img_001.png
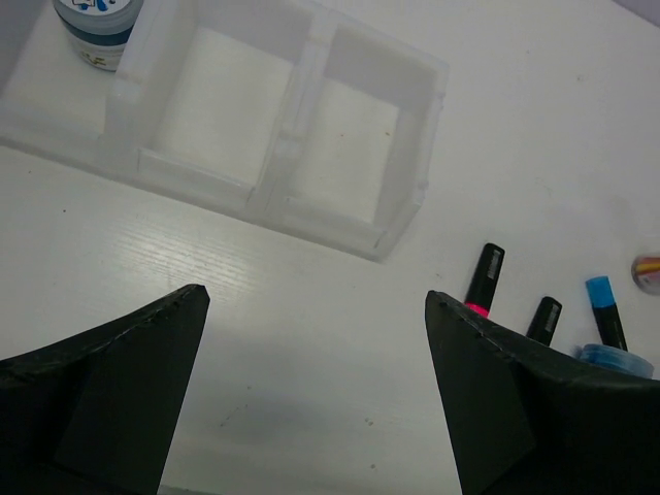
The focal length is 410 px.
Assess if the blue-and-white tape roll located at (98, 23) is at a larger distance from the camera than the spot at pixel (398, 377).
No
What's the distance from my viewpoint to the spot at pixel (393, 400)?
About 389mm from the camera.
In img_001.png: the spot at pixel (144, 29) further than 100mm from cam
Yes
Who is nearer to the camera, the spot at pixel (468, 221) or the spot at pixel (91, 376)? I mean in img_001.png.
The spot at pixel (91, 376) is nearer.
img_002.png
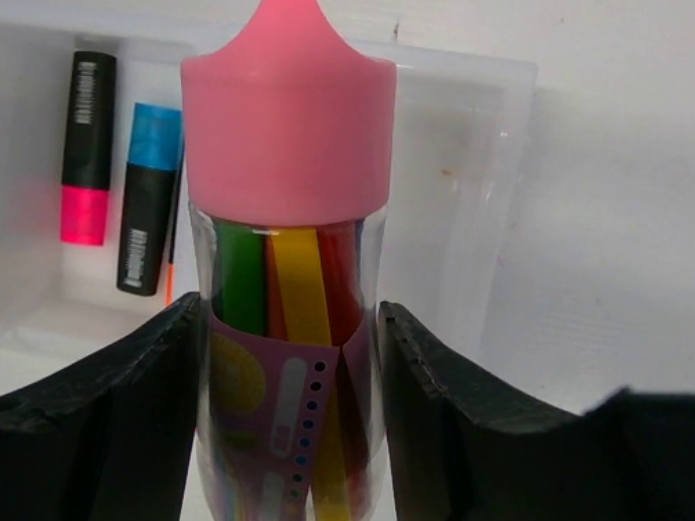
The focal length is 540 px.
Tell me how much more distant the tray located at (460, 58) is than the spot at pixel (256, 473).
I'd say 75mm.
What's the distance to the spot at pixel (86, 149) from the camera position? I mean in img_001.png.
Roughly 310mm from the viewpoint.
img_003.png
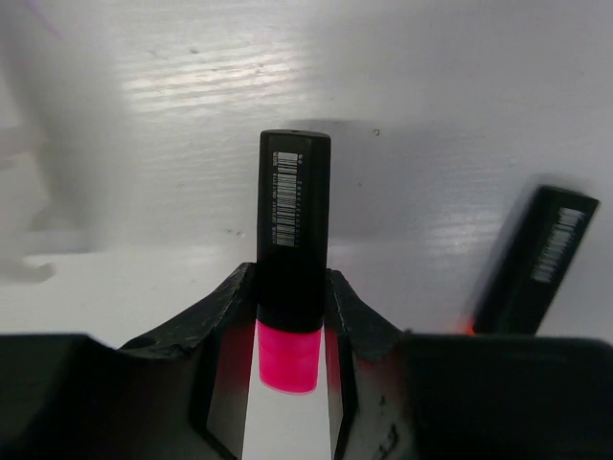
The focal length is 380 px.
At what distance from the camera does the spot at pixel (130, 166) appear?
The depth is 162mm.
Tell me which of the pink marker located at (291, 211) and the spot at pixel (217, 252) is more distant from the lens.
The spot at pixel (217, 252) is further away.
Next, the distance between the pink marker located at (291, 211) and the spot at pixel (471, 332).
About 119mm.
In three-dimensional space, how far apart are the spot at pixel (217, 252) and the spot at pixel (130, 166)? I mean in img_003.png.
Around 53mm.
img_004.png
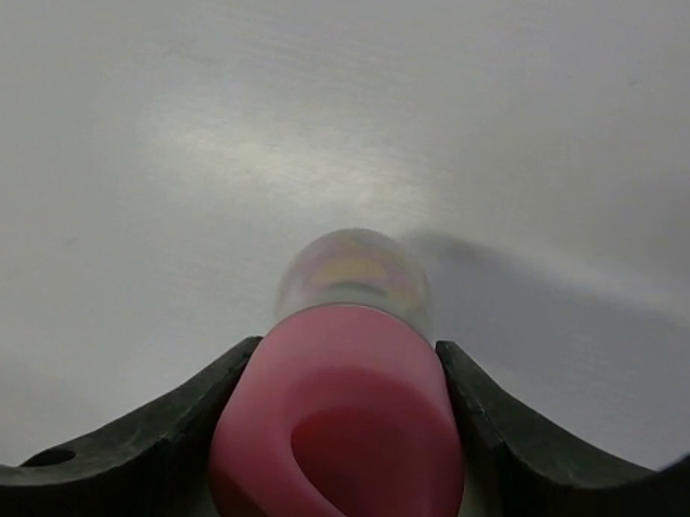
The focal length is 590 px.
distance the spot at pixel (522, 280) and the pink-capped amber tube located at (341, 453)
My estimate is 181mm.
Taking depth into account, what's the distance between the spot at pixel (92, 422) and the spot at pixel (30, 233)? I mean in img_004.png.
Looks like 104mm.
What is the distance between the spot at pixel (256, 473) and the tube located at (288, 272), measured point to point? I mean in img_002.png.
They're about 51mm apart.
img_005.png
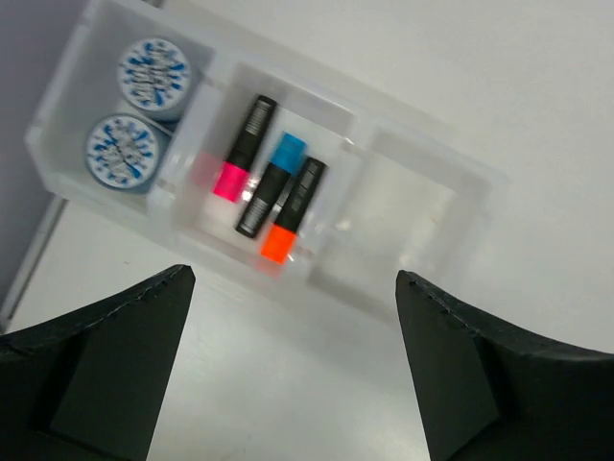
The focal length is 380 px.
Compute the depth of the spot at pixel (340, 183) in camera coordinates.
Roughly 294mm from the viewpoint.
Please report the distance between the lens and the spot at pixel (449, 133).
Depth: 369mm.
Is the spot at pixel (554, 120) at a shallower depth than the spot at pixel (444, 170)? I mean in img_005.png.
No
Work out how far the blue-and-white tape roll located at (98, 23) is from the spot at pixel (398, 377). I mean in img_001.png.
Around 387mm, point to point.
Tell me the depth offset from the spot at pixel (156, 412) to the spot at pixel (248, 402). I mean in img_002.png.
Depth difference is 27mm.
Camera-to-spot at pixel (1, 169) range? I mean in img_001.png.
That's 323mm.
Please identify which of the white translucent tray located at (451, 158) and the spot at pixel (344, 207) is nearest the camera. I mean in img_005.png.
That would be the white translucent tray located at (451, 158).
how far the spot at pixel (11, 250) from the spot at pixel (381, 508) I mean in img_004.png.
It comes to 292mm.
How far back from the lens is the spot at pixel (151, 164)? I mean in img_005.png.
302mm, roughly.
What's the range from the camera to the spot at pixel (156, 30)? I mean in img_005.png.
Maybe 303mm.
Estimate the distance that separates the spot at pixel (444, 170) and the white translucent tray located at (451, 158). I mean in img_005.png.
Estimated: 19mm.
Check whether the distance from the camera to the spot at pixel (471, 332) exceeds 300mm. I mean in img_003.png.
No
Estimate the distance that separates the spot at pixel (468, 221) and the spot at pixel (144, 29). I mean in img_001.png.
It's about 347mm.
